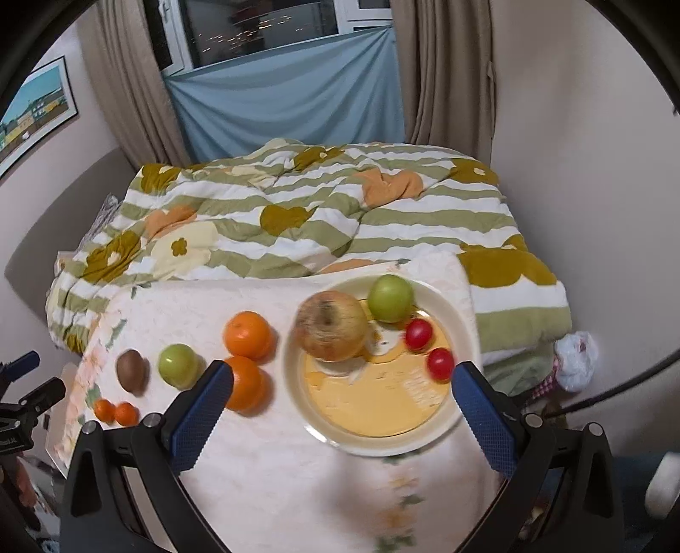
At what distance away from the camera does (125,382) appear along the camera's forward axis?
0.251 m

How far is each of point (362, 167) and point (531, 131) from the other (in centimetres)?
66.3

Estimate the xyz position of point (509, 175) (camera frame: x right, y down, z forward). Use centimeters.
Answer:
(71.6, -49.2, 85.7)

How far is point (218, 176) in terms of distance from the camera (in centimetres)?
87.1

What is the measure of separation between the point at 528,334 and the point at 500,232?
1.094ft

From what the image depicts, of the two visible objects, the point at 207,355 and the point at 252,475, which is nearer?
the point at 252,475

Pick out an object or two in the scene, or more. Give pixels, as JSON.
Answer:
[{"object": "window", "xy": [254, 25]}]

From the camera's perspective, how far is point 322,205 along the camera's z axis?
703mm

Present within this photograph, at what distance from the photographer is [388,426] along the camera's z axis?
222 mm

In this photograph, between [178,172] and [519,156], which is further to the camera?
[178,172]

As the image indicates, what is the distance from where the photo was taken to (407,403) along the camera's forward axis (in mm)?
235

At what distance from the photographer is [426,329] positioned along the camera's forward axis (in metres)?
0.257

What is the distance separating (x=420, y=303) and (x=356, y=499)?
225 mm

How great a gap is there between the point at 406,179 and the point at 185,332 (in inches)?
30.15

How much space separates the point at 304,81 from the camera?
1.032 m

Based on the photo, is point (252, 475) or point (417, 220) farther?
point (417, 220)

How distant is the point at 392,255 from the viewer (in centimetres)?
57.6

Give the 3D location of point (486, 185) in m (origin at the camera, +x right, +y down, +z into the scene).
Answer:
(0.508, -0.367, 0.750)
